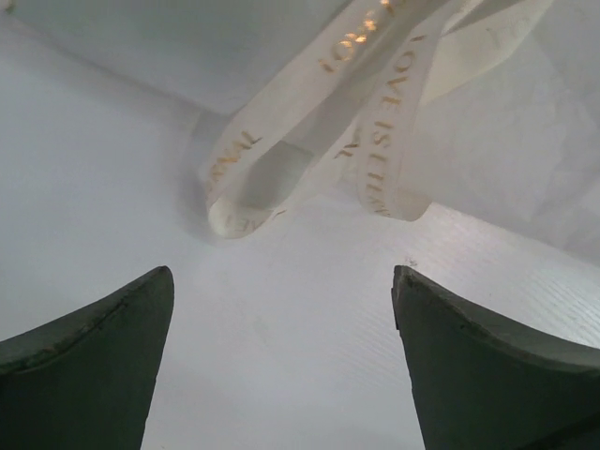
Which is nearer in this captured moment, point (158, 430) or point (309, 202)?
point (309, 202)

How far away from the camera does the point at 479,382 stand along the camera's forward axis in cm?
8.4

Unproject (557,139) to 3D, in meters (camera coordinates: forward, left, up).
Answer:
(0.211, -0.133, 0.044)

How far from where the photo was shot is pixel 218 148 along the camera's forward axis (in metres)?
0.226

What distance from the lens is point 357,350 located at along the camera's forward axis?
10.94 inches

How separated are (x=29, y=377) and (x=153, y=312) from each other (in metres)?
0.060

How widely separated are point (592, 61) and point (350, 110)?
0.384 ft

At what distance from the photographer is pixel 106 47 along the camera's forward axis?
0.206m

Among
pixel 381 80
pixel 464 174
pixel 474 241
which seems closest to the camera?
pixel 381 80

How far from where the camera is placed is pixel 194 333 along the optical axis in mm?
270

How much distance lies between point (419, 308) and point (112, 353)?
3.33 inches

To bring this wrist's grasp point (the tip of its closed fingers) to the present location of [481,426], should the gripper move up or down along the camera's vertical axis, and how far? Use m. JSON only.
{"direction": "down", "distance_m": 0.023}

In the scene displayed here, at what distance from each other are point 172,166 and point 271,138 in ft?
0.219

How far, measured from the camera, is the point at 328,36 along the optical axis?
0.197 meters

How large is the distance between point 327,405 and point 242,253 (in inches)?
5.04

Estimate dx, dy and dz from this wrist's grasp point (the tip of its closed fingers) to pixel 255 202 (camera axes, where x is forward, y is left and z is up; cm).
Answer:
(10.0, 2.1, 3.2)

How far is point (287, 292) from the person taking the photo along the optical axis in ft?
0.871

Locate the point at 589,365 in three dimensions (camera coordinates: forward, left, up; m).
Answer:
(0.061, -0.043, -0.021)

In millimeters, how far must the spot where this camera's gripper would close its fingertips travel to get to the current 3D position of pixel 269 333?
135

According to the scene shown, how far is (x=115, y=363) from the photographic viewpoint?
9.6cm

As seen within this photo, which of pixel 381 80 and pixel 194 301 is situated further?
pixel 194 301

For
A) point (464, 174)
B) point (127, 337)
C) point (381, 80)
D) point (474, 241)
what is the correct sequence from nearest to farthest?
point (127, 337)
point (381, 80)
point (464, 174)
point (474, 241)

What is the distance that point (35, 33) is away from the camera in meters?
0.222

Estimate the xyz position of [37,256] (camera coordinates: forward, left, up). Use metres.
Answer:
(0.253, 0.170, -0.020)

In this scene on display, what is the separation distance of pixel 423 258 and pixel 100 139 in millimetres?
214

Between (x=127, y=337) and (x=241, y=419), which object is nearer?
(x=127, y=337)

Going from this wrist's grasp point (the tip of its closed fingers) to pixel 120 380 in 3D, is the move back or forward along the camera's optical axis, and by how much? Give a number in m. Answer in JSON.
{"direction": "back", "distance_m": 0.049}
